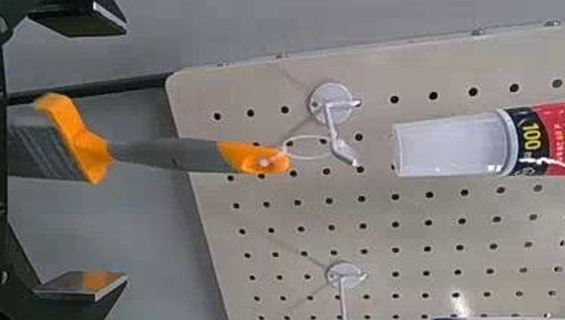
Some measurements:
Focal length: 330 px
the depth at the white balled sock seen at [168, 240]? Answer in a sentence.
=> I can't see the white balled sock here.
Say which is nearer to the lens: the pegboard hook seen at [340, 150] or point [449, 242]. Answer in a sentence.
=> That would be the pegboard hook seen at [340, 150].
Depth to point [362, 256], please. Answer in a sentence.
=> I'd estimate 319mm.
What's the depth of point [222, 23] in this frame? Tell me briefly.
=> Depth: 277mm.
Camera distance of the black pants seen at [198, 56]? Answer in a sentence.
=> I don't see any black pants in this image.
